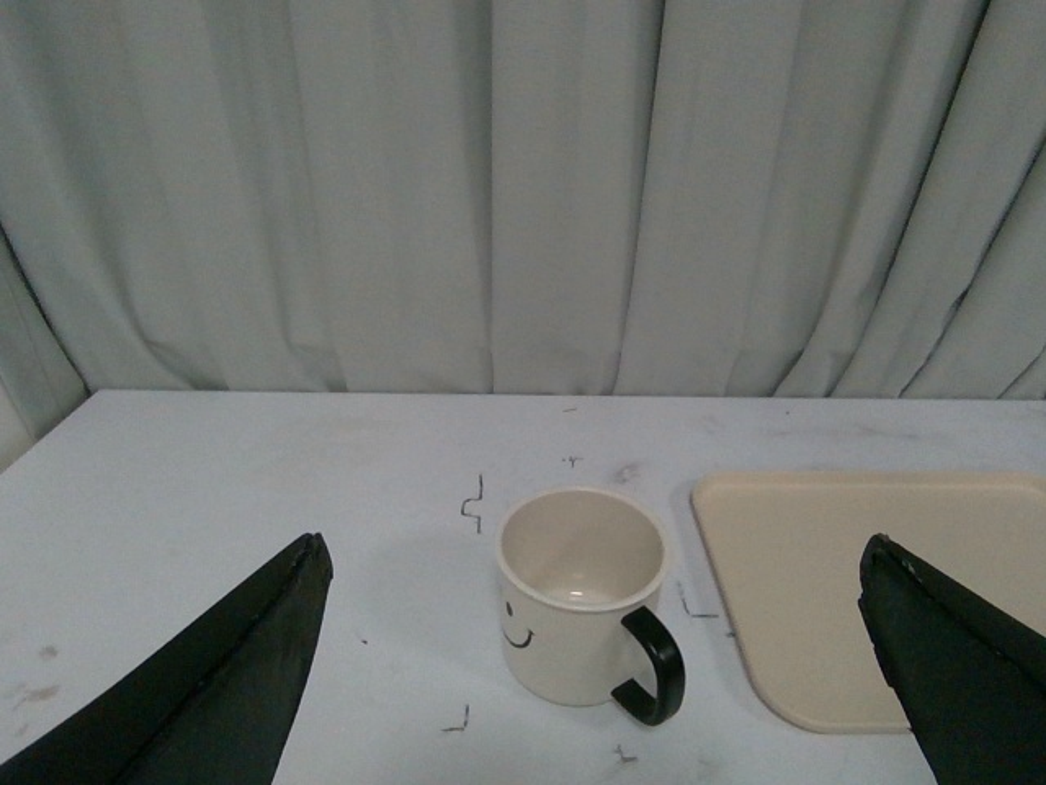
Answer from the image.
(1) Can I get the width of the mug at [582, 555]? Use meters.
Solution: Width-wise, the mug at [582, 555] comes in at 0.084 m.
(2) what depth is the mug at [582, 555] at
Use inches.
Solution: Along the camera's viewing axis, the mug at [582, 555] is 16.4 in out.
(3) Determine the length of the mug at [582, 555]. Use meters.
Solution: End to end, the mug at [582, 555] spans about 0.118 m.
